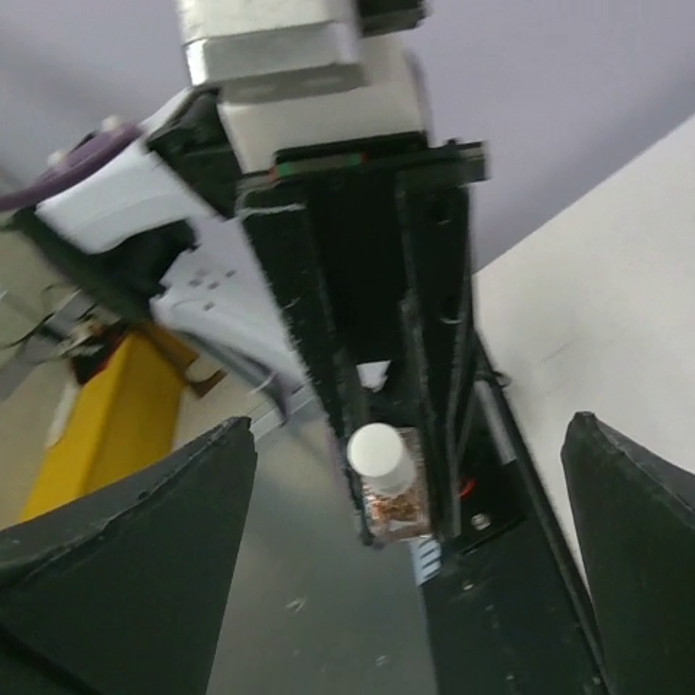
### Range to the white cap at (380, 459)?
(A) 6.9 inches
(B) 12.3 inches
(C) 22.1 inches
(A) 6.9 inches

